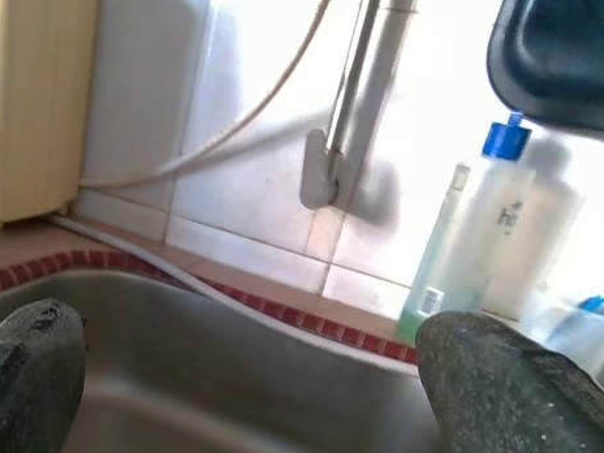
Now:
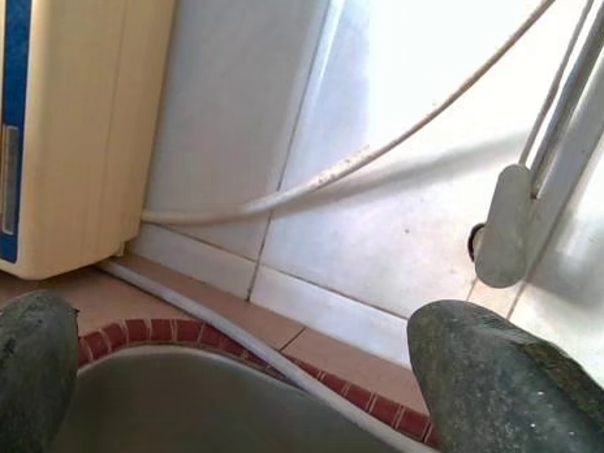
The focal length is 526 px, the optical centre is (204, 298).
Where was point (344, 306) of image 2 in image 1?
[231, 240]
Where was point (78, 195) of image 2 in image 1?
[31, 161]
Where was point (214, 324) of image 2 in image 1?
[136, 255]
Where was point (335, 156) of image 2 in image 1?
[214, 129]
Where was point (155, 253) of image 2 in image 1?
[91, 210]
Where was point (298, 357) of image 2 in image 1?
[197, 274]
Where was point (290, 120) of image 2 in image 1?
[185, 105]
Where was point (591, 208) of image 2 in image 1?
[377, 159]
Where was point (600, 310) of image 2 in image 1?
[388, 226]
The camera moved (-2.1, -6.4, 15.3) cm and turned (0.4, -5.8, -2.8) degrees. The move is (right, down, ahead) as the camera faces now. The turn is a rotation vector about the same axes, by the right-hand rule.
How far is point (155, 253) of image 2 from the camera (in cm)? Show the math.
Same point in image 1: (91, 210)
Lens distortion: small
With the camera's turn undone = (91, 210) rotated by (-0.4, 5.8, 2.8) degrees = (150, 211)
Shift in y = 211 - 253 = -42 px
Pixels from centre = 211 - 298 = -87 px
Depth = (focal length * move down - pixels from centre * move ahead) / shift = (526 * (-6.4) - (-87) * 15.3) / (-42) = (-3366.4 - (-1331.1)) / (-42) = -2035.3 / (-42) = 48.5 cm
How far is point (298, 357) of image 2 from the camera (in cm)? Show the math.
Same point in image 1: (197, 274)
Lens distortion: small
With the camera's turn undone = (197, 274) rotated by (-0.4, 5.8, 2.8) degrees = (251, 279)
Shift in y = 279 - 357 = -78 px
Pixels from centre = 279 - 298 = -19 px
Depth = (focal length * move down - pixels from centre * move ahead) / shift = (526 * (-6.4) - (-19) * 15.3) / (-78) = (-3366.4 - (-290.7)) / (-78) = -3075.7 / (-78) = 39.4 cm
